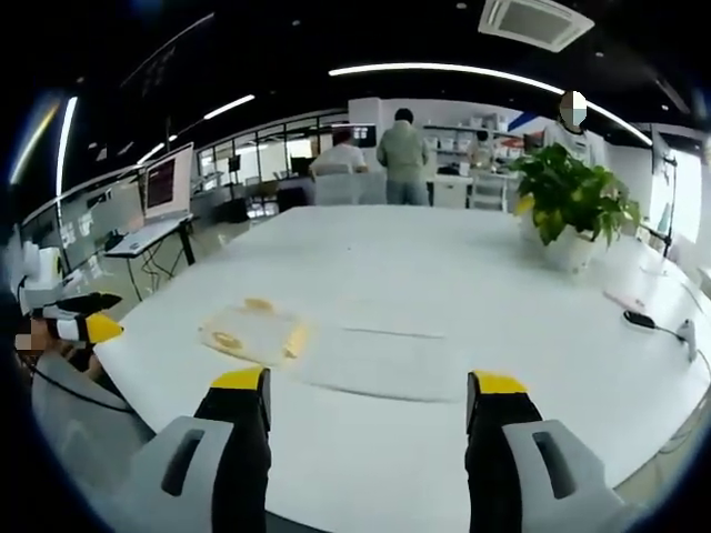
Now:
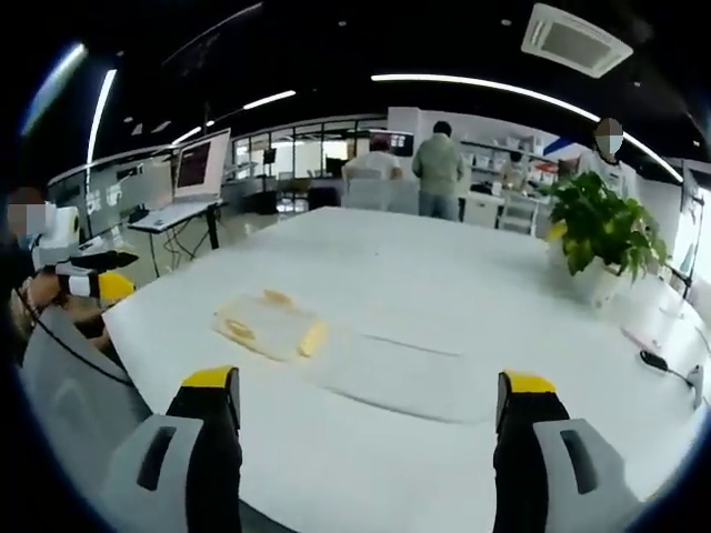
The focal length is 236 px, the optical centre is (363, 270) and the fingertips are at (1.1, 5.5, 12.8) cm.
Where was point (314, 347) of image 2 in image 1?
[299, 347]
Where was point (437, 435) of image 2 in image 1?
[427, 417]
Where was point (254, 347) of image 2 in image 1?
[243, 355]
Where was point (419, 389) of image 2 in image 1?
[404, 374]
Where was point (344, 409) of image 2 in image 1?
[335, 402]
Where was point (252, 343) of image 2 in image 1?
[240, 352]
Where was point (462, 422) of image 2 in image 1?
[450, 401]
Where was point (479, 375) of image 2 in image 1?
[460, 355]
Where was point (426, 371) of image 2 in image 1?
[408, 356]
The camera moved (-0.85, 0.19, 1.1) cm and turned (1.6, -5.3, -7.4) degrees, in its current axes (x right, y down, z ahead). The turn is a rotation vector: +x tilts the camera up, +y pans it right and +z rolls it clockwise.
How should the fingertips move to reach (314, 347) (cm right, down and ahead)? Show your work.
Match in image 1: (299, 347)
Lens distortion: small
With the camera's turn undone = (299, 347) rotated by (-1.6, 5.3, 7.4) degrees = (312, 345)
Disparity in x = 312 - 314 = -2 px, too small to triangulate
Depth ≈ 30.8 cm
Right of the camera ≈ -6.8 cm
Down from the camera ≈ 10.7 cm
Offset = (right, down, depth) - fingertips = (-6.8, 10.7, 30.8) - (1.1, 5.5, 12.8) = (-7.9, 5.2, 18.0) cm
Between the fingers? no
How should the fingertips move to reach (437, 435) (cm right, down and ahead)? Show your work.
Match in image 1: (427, 417)
Lens distortion: too large to triangulate
Depth ≈ 18.7 cm
Right of the camera ≈ 7.4 cm
Down from the camera ≈ 16.8 cm
Offset = (right, down, depth) - fingertips = (7.4, 16.8, 18.7) - (1.1, 5.5, 12.8) = (6.3, 11.3, 5.9) cm
Between the fingers? no
